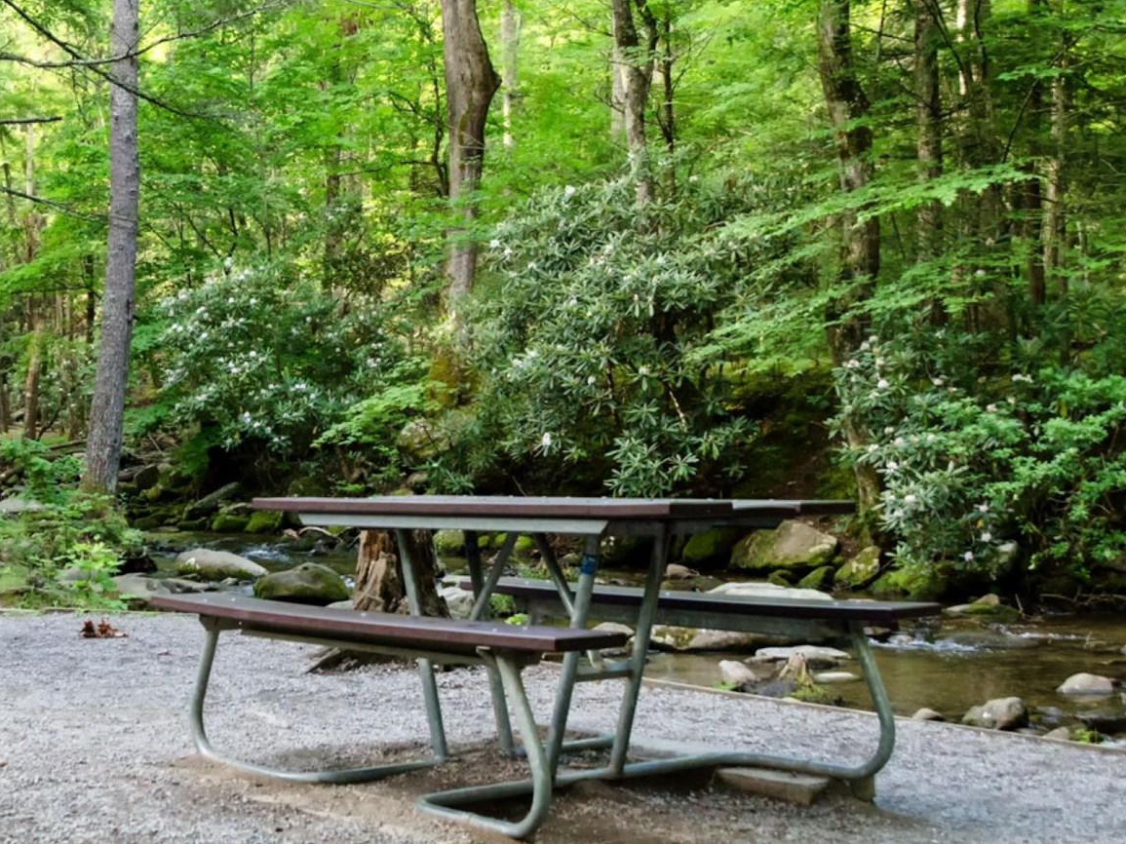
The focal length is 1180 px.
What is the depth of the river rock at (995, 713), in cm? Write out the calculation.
Opposite edges: (962, 719), (1028, 711)
Physical size ~ 34.7 cm
Size in pixels = sqrt((1028 - 962)**2 + (719 - 711)**2) = 66 px
Depth = focal length * physical size / size in pixels = 1180 * 34.7 / 66 = 620.4 cm
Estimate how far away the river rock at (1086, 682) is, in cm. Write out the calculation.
Opposite edges: (1057, 688), (1116, 688)
Physical size ~ 36.6 cm
Size in pixels = 1116 - 1057 = 59 px
Depth = focal length * physical size / size in pixels = 1180 * 36.6 / 59 = 732.0 cm
